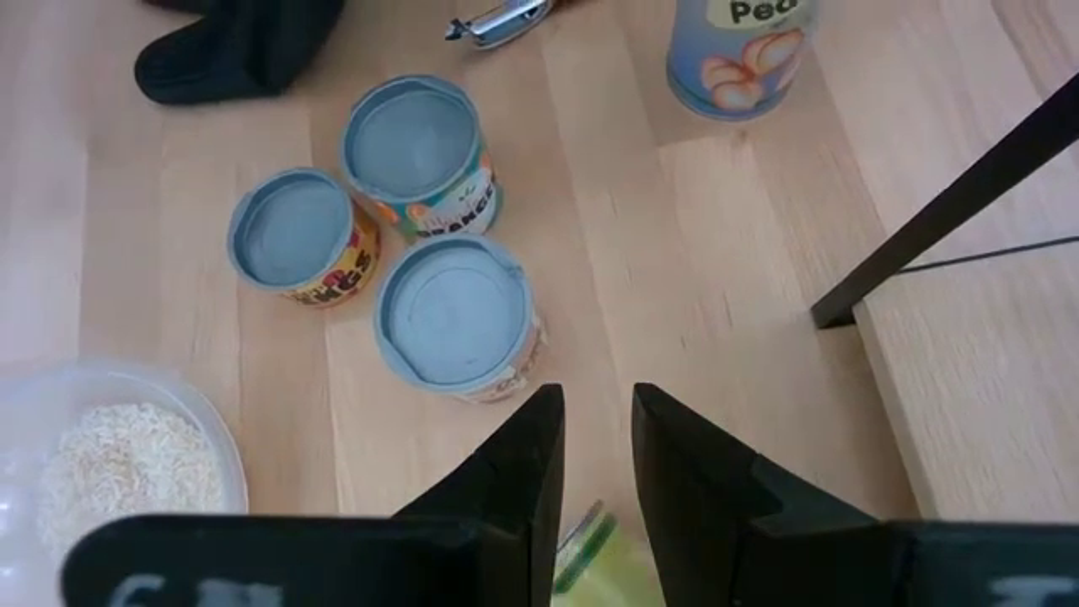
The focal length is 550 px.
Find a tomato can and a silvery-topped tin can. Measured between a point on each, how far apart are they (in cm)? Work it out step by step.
Tomato can: at (305, 241), depth ≈ 26.5 cm
Silvery-topped tin can: at (413, 150), depth ≈ 24.5 cm
Gap in the image plane ≈ 6.9 cm
Depth gap = 26.5 - 24.5 = 2.0 cm
Straight-line distance = sqrt(gap in the image plane^2 + depth gap^2) = sqrt(6.9^2 + 2.0^2) = 7.2 cm
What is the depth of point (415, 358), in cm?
21.8
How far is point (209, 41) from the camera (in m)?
0.32
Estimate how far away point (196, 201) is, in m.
0.31
